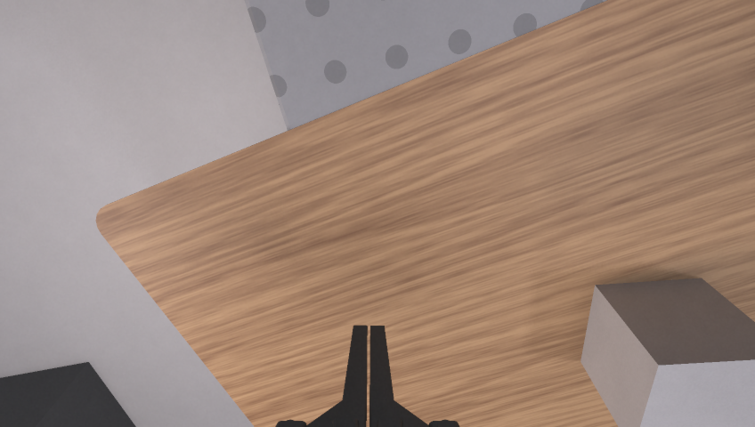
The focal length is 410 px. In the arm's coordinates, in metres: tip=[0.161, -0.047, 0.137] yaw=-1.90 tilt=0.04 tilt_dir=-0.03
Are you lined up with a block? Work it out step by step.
Block: pixel (670, 355)
Spot straight below the gripper: (370, 257)
Gap right in the image ≈ 0.122 m
Gap up in the image ≈ -0.015 m
Image right, in the arm's axes = (cos(yaw), sin(yaw)) = (cos(-1.90), sin(-1.90)) = (-0.323, -0.946)
Image up, in the arm's axes = (-sin(yaw), cos(yaw)) = (0.946, -0.323)
Move = gap right · image right + gap up · image up = 0.122 · (-0.323, -0.946) + (-0.015) · (0.946, -0.323) = (-0.054, -0.111) m
Target = tip + move = (0.161, -0.047) + (-0.054, -0.111) = (0.107, -0.158) m
Distance to move = √((-0.054)² + (-0.111)²) = 0.123 m
Lined up (within 0.02 m)? 0.123 ≥ 0.02, so no
